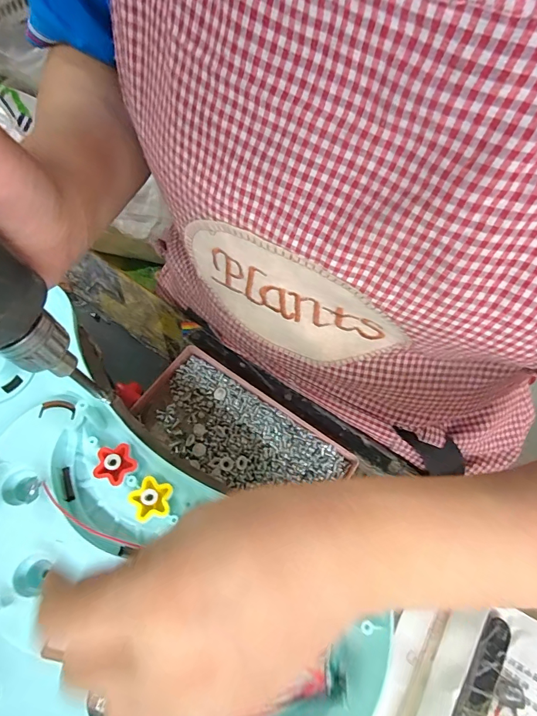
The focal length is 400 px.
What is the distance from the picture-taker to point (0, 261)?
0.144m

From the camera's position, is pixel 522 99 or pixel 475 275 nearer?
pixel 522 99

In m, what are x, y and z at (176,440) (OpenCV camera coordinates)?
(-0.070, 0.063, 0.304)

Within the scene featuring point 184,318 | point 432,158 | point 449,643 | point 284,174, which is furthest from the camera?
point 184,318

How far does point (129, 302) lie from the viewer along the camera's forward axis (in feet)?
1.176

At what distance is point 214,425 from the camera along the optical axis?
1.009 feet

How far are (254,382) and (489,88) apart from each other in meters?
0.246

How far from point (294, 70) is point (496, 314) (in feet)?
0.368

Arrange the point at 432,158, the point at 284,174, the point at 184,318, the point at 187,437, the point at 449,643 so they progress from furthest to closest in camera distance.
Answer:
1. the point at 184,318
2. the point at 187,437
3. the point at 449,643
4. the point at 284,174
5. the point at 432,158

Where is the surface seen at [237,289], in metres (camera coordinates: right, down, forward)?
(-0.018, -0.040, 0.232)

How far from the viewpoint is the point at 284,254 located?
0.173m

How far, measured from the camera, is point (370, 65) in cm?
12.3

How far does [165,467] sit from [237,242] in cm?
16.0

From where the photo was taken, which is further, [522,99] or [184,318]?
[184,318]

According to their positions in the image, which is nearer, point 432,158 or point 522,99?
point 522,99

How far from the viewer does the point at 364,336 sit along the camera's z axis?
22.1 centimetres

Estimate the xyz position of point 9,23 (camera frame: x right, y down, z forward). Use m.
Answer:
(-0.719, -0.931, 1.113)

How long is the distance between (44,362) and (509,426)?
0.335 meters

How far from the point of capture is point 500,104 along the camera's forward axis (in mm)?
108

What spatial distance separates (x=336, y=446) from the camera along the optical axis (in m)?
0.296

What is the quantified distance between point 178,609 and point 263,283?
147 millimetres

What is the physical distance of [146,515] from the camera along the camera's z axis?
0.815ft

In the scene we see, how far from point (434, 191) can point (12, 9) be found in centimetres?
153.9
